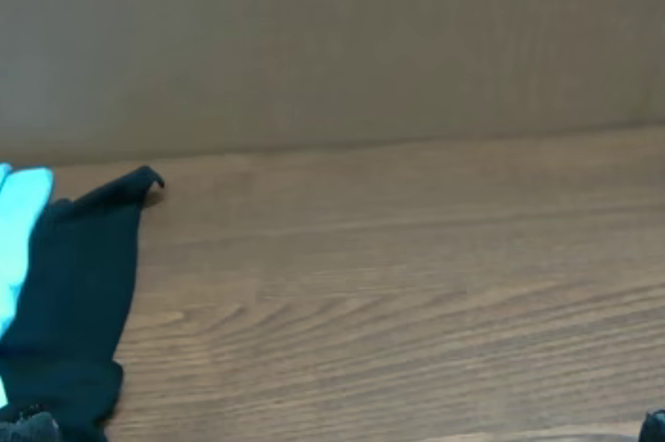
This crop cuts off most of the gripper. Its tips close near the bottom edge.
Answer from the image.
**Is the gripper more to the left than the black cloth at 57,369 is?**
no

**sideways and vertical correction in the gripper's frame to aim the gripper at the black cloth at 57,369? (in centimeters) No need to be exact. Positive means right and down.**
[-16, 15]

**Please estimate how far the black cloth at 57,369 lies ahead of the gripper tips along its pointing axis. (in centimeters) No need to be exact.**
20

